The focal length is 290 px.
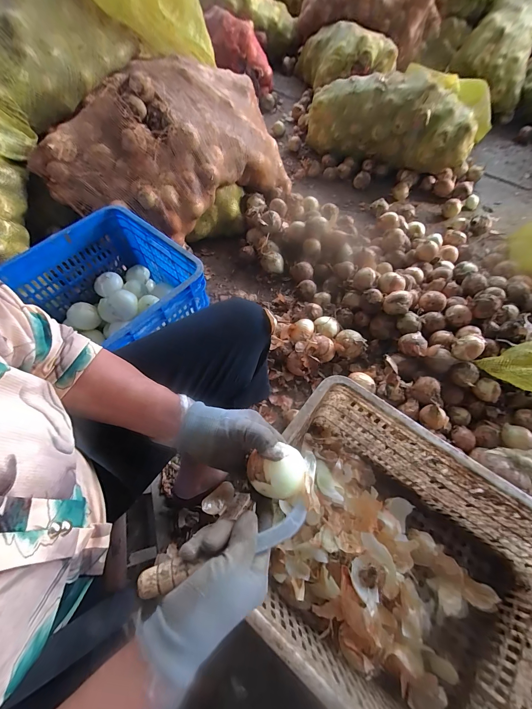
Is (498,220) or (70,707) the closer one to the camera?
(70,707)

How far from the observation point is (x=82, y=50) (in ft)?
2.891

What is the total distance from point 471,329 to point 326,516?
0.616 meters

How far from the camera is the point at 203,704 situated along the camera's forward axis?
1.693 feet

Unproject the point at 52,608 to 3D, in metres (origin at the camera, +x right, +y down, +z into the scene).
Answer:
(-0.182, 0.217, 0.246)

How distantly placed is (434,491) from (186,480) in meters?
0.507

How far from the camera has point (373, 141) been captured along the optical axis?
129.0 cm

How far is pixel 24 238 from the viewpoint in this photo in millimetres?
797

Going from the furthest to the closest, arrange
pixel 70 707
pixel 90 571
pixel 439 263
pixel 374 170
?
pixel 374 170
pixel 439 263
pixel 90 571
pixel 70 707

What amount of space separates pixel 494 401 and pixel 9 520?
90.3cm

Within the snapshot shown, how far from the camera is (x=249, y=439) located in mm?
333

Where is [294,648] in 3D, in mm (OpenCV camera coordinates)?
(35, 354, 347)

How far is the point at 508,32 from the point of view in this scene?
1460mm

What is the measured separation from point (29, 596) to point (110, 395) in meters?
0.190

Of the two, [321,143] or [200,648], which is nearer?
[200,648]

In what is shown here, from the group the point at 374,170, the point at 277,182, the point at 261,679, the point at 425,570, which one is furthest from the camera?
the point at 374,170

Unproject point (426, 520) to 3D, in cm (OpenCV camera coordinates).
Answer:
(37.3, 38.5, 66.6)

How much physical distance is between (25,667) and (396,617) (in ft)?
1.821

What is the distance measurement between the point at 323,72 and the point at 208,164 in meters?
1.379

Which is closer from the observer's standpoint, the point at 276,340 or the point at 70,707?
the point at 70,707

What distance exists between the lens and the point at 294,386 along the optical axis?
825mm

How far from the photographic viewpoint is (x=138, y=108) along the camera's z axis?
2.739 feet

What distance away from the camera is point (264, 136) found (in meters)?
1.053
